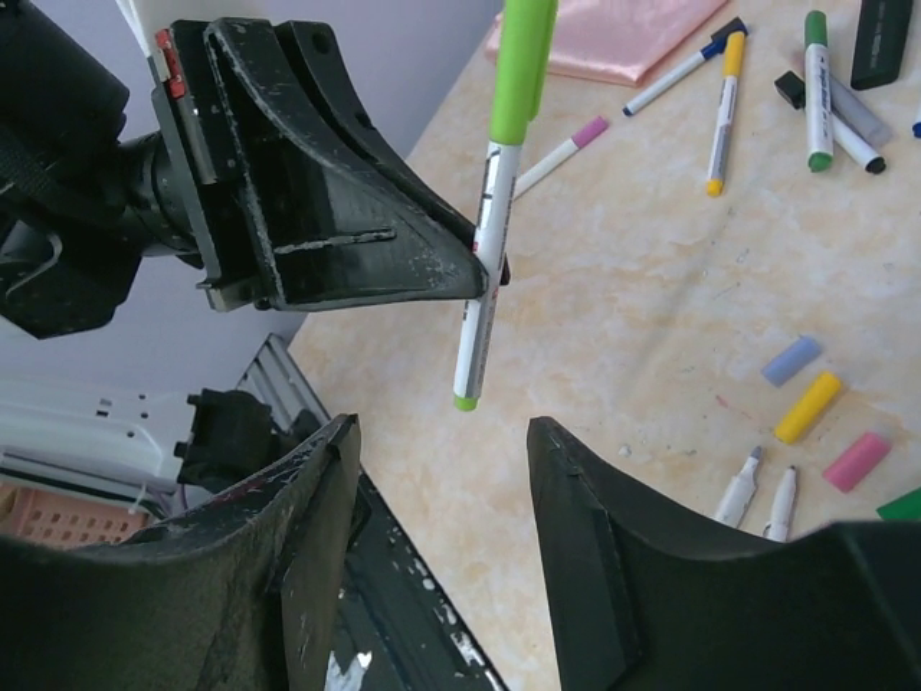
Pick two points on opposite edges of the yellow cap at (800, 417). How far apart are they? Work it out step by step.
True size ~ 4.2 cm
Edges: (782, 440), (835, 376)
Apparent size = sqrt((835 - 782)**2 + (440 - 376)**2) = 83 px
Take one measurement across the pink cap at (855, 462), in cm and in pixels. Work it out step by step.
True size ~ 3.1 cm
Edges: (833, 485), (880, 438)
Apparent size = sqrt((880 - 833)**2 + (485 - 438)**2) = 66 px
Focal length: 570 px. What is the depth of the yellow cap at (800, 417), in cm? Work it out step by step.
Depth = focal length * true size / apparent size = 570 * 4.2 / 83 = 28.8 cm
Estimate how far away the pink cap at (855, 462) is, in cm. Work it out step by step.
Depth = focal length * true size / apparent size = 570 * 3.1 / 66 = 26.8 cm
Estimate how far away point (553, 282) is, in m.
0.468
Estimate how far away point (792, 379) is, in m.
0.309
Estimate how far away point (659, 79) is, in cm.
46.1
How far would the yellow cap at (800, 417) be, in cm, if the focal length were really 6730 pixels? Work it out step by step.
Depth = focal length * true size / apparent size = 6730 * 4.2 / 83 = 340.6 cm
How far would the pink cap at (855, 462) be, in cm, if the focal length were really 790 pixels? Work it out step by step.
Depth = focal length * true size / apparent size = 790 * 3.1 / 66 = 37.1 cm
